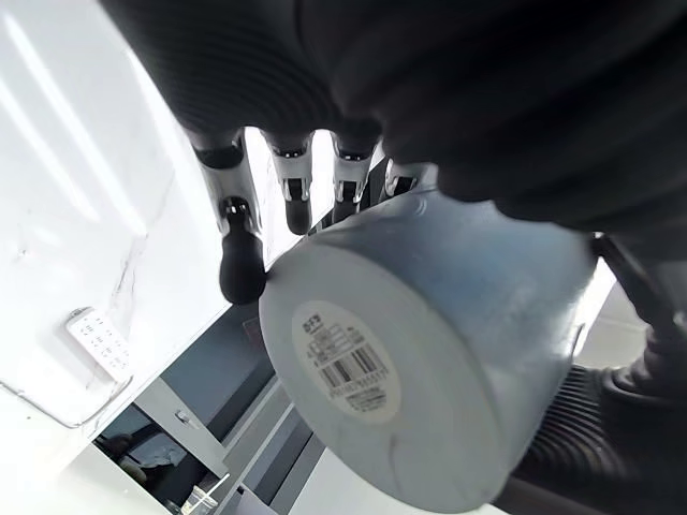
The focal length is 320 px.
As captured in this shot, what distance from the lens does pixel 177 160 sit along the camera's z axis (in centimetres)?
69.2

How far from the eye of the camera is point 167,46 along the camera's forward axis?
60 mm

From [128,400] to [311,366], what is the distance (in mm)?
899

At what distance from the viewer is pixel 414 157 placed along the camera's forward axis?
6.6 centimetres

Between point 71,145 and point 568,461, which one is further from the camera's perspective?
point 71,145

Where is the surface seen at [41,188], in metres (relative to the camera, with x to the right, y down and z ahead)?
(-0.492, -0.120, 0.514)

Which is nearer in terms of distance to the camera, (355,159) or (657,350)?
(657,350)

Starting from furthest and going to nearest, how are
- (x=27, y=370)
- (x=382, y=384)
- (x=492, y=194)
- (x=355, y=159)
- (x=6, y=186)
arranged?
(x=27, y=370), (x=6, y=186), (x=355, y=159), (x=382, y=384), (x=492, y=194)

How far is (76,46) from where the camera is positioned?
0.491m

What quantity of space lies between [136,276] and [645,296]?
0.816 metres

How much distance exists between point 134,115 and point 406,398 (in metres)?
0.719

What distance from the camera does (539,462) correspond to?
0.095 meters

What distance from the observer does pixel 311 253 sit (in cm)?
9.2

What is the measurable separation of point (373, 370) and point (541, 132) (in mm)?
70

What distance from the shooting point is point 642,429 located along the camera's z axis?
3.69 inches

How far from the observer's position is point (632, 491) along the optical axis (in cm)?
8.6

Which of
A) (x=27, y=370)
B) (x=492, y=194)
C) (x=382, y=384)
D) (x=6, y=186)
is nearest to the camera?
(x=492, y=194)

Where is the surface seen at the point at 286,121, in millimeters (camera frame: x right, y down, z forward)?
(-15, -34, 77)

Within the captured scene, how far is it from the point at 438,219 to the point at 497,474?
0.216 ft

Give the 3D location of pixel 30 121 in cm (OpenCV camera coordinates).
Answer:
(-47.5, -21.1, 47.7)

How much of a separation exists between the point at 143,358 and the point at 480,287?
90.7 cm

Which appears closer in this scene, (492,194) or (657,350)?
(492,194)

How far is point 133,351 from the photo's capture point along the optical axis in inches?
29.60
